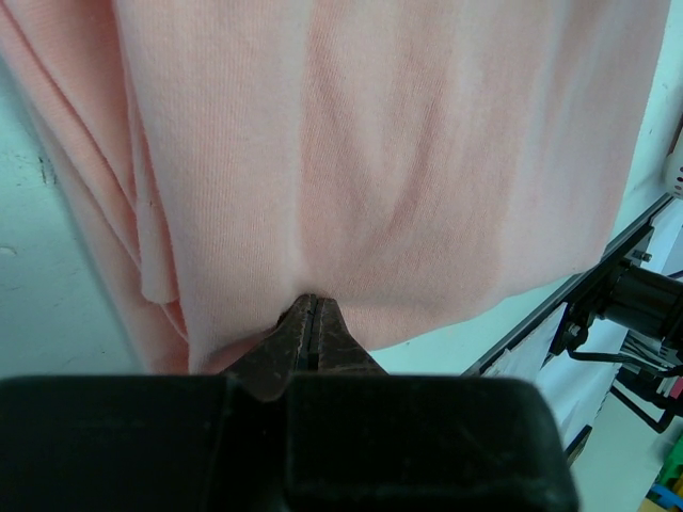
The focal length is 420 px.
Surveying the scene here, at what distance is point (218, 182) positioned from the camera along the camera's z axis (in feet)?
0.292

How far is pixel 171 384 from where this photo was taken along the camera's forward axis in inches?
1.34

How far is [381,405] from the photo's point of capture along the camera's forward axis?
0.033 m

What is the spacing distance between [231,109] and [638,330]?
1.549ft

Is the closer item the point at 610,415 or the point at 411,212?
the point at 411,212

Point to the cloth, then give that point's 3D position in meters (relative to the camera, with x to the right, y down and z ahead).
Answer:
(351, 160), at (0.005, -0.028, 0.117)

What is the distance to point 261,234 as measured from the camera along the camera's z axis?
10.2cm

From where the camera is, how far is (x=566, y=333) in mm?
398

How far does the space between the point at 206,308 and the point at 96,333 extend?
0.032 metres

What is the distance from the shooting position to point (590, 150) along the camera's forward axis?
0.570ft

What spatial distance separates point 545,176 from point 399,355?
110 mm

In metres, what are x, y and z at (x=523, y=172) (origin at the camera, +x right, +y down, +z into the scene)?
(0.070, -0.032, 0.153)

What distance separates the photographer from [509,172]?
0.147 m

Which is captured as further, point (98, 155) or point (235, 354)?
point (235, 354)

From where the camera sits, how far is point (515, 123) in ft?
0.469

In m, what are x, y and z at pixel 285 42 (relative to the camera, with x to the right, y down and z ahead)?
(-0.010, -0.045, 0.086)

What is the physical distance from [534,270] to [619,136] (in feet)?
0.224

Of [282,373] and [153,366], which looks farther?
[153,366]
